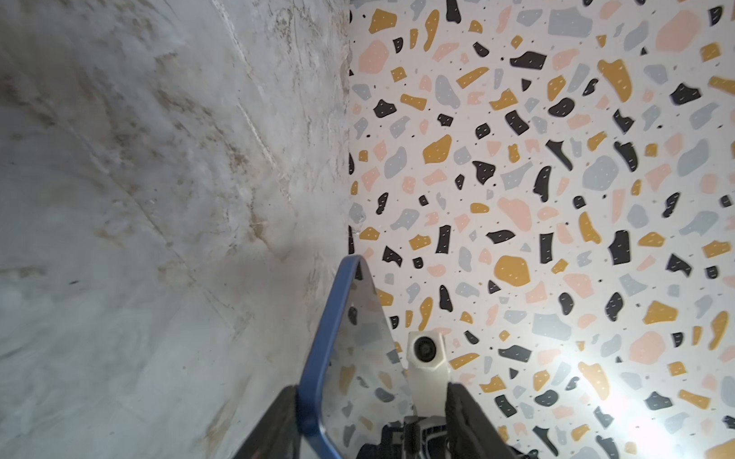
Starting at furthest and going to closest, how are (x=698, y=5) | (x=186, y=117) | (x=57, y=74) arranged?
(x=698, y=5) → (x=186, y=117) → (x=57, y=74)

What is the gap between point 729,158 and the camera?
0.48 metres

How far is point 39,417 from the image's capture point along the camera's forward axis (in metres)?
0.13

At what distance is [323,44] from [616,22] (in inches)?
19.18

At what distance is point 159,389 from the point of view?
183mm

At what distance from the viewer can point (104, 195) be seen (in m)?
0.15

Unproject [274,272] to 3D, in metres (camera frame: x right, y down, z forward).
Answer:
(-0.092, 0.040, 0.304)

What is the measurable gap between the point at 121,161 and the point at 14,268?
2.41 inches

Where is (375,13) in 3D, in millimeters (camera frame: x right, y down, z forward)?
(17, -382, 578)

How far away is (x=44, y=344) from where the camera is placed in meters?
0.13

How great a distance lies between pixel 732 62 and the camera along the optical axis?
469mm

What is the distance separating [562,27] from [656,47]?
0.15m

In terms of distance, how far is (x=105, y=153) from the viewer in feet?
0.50

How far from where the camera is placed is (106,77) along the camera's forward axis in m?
0.15

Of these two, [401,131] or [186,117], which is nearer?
[186,117]

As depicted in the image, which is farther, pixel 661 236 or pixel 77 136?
pixel 661 236

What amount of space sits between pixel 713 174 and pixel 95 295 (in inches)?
31.26

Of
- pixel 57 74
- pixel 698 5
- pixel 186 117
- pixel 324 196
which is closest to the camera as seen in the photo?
pixel 57 74

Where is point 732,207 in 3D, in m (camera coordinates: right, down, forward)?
(0.611, -0.036, 0.490)

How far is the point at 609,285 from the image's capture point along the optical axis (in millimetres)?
531

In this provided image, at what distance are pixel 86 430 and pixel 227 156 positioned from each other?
0.17 m

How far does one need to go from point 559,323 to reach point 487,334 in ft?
0.43
